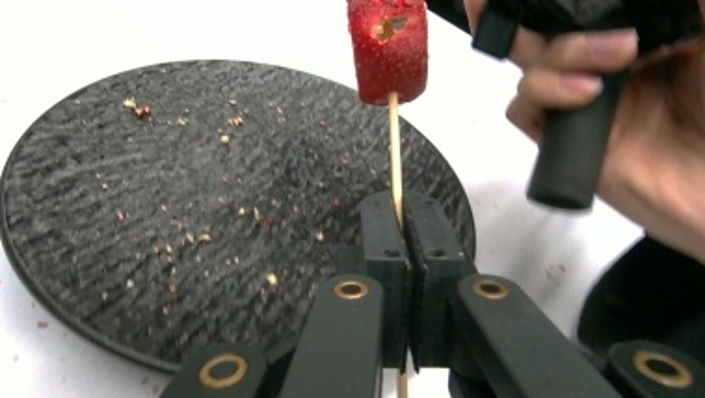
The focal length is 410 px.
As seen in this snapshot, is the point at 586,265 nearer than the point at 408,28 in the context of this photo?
No

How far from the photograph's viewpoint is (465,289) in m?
0.071

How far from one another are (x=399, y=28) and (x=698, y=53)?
0.111 meters

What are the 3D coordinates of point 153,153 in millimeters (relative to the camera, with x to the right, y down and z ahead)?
(-97, -22, 197)

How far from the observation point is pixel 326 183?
0.724 feet

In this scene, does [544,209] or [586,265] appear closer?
[586,265]

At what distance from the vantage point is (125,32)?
293 mm

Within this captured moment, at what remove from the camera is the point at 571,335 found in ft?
0.660

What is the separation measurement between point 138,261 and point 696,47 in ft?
0.699

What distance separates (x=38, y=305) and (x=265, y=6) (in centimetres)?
34.4

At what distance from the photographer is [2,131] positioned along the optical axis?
197 mm

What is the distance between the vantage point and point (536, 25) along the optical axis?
168 millimetres

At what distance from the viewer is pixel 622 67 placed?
5.76 inches

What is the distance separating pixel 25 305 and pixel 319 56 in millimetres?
279

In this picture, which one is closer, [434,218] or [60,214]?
[434,218]

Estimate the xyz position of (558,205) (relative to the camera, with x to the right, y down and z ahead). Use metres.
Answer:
(0.078, 0.002, 0.152)

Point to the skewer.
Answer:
(393,155)

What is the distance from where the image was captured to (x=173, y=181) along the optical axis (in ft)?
0.622
